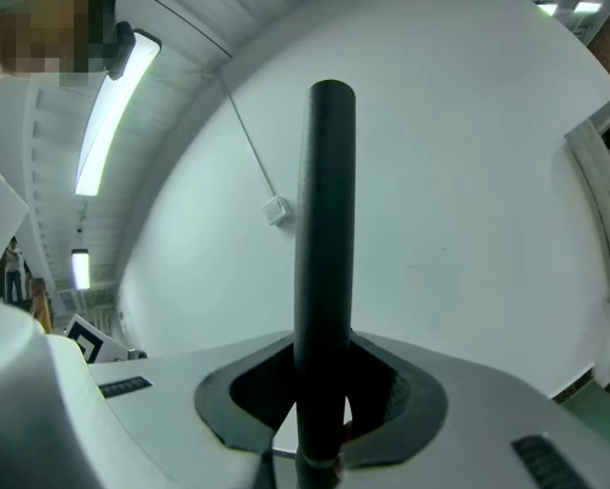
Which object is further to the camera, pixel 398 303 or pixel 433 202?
pixel 398 303

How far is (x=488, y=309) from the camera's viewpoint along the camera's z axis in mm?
397

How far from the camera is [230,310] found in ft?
2.917

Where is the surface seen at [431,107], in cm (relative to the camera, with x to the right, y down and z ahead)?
(43.0, -48.2, 44.9)

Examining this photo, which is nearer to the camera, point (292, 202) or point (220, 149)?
point (292, 202)

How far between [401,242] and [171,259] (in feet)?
4.677

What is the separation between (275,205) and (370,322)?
550mm

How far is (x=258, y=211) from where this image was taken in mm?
782

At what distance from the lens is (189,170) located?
3.455ft

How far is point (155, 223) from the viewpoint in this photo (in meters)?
1.312

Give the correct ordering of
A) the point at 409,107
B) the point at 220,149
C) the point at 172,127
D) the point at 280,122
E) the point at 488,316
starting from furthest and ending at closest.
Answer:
the point at 172,127, the point at 220,149, the point at 280,122, the point at 409,107, the point at 488,316

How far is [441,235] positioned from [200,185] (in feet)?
3.954

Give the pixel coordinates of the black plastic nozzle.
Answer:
[329, 226]

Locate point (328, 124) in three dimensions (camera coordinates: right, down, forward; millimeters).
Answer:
(10, -54, 72)

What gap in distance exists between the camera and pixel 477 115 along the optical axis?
0.376 metres

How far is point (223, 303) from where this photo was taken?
913 millimetres

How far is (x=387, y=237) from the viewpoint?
54.8 centimetres

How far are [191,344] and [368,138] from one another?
159.1cm
